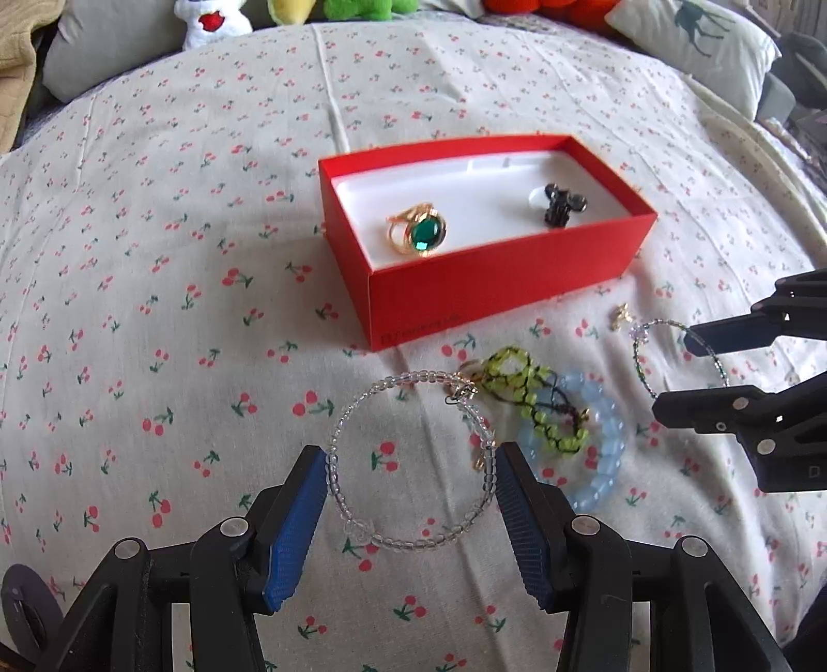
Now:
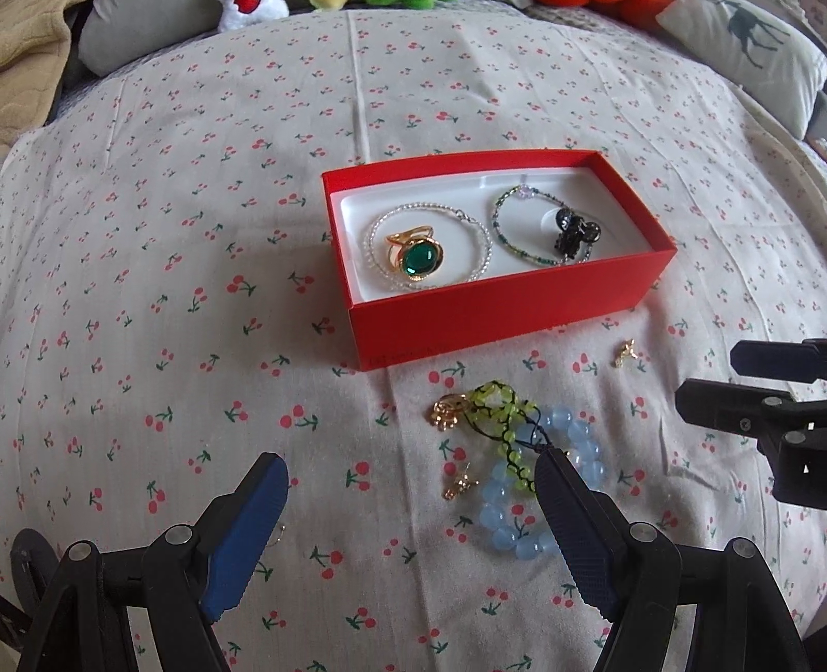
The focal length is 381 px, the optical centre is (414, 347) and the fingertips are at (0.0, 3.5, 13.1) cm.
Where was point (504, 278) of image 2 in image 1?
[506, 243]
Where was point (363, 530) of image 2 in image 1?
[397, 513]
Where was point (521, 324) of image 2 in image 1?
[522, 294]
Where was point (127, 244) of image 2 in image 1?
[109, 252]
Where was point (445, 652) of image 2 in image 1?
[505, 629]
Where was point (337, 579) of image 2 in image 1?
[377, 570]
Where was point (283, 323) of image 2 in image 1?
[285, 311]
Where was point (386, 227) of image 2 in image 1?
[386, 208]
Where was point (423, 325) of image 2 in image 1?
[435, 294]
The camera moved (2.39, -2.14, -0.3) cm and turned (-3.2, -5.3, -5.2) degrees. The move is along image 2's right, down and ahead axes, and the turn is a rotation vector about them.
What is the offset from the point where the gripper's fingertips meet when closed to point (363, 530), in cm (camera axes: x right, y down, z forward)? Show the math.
Same point in image 1: (397, 513)
Lens distortion: large, but it mostly cancels out here
Without the rotation = (397, 513) rotated by (3.2, 5.3, 5.2) degrees = (419, 487)
Disparity in x = 419 - 363 = 56 px
Pixels from centre = 419 - 414 = 5 px
Depth = (focal length · move right - pixels from centre · move ahead) / disparity = (381 · 2.39 - 5 · (-0.3)) / 56 = (910.59 - (-1.5)) / 56 = 912.09 / 56 = 16.3 cm
Right of the camera ≈ -2.4 cm
Down from the camera ≈ 8.6 cm
Offset = (right, down, depth) - fingertips = (-2.4, 8.6, 16.3) - (0.0, 3.5, 13.1) = (-2.4, 5.1, 3.2) cm
If I closed now, would that point be between the fingertips? no
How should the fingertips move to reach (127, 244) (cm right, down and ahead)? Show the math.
Same point in image 1: (109, 252)
Lens distortion: too large to triangulate
Estimated depth ≈ 22.7 cm
Right of the camera ≈ -22.4 cm
Down from the camera ≈ -8.1 cm
Offset = (right, down, depth) - fingertips = (-22.4, -8.1, 22.7) - (0.0, 3.5, 13.1) = (-22.4, -11.6, 9.6) cm
If I closed now, would that point be between the fingertips? no
